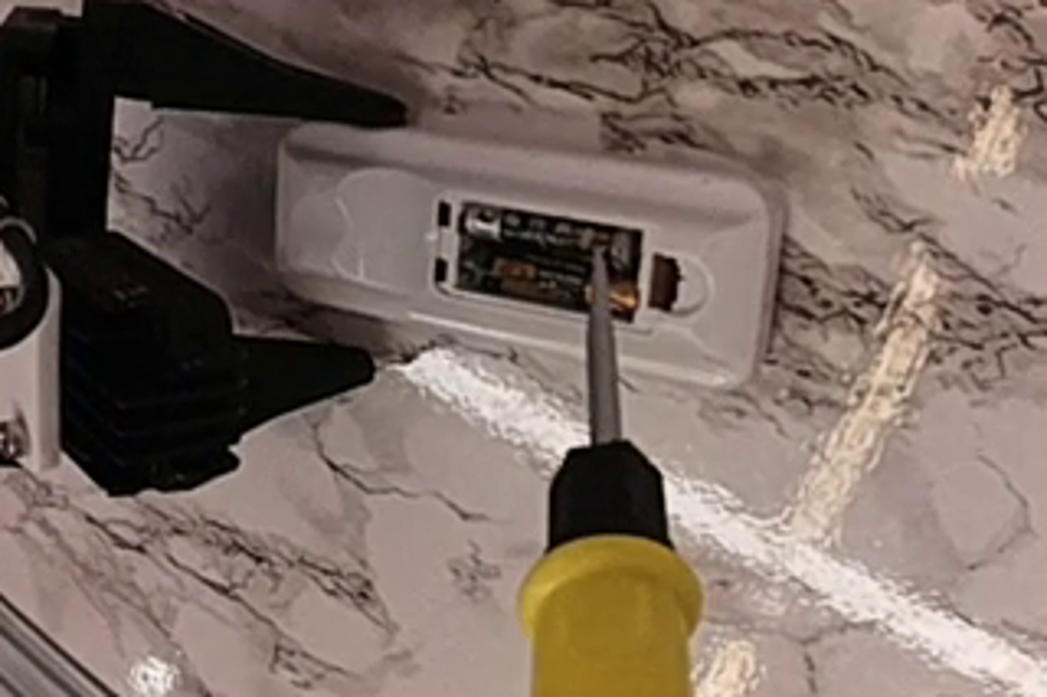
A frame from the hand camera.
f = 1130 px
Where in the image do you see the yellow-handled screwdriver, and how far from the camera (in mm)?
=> (x=610, y=679), 93 mm
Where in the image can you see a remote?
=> (x=348, y=237)
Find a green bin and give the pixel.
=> There isn't a green bin in this view.
